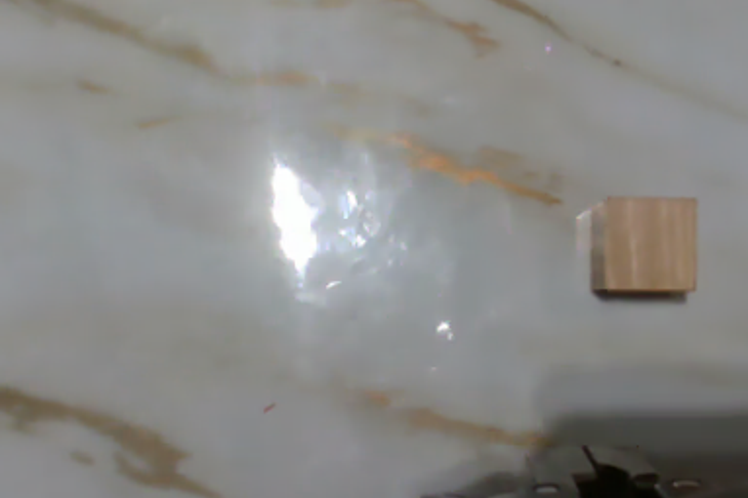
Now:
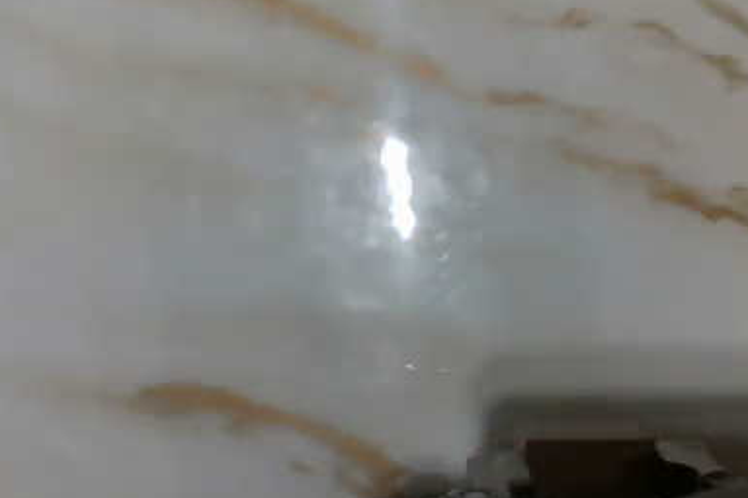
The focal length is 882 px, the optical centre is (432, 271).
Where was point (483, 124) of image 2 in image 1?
[252, 103]
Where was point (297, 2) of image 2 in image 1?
[71, 3]
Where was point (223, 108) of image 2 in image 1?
[7, 106]
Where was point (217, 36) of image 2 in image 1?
out of view
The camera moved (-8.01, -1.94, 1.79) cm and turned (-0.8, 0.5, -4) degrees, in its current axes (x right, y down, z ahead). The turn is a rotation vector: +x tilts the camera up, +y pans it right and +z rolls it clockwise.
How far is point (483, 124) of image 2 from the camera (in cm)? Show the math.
Match in image 1: (252, 103)
Lens distortion: small
Without the rotation = (252, 103) rotated by (0.8, -0.5, 4) degrees = (256, 77)
Shift in x = 256 − 483 = -227 px
Pixels from centre = 256 − 432 = -176 px
Depth = (focal length × move right − pixels from centre × move ahead) / shift = (882 × (-8.01) − (-176) × 1.79) / (-227) = (-7064.82 − (-315.04)) / (-227) = -6749.78 / (-227) = 29.7 cm
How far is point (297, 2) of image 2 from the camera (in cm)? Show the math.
Match in image 1: (71, 3)
Lens distortion: small
Without the rotation = (71, 3) rotated by (0.8, -0.5, 4) degrees = (81, -37)
Shift in x = 81 − 297 = -216 px
Pixels from centre = 81 − 432 = -351 px
Depth = (focal length × move right − pixels from centre × move ahead) / shift = (882 × (-8.01) − (-351) × 1.79) / (-216) = (-7064.82 − (-628.29)) / (-216) = -6436.53 / (-216) = 29.8 cm
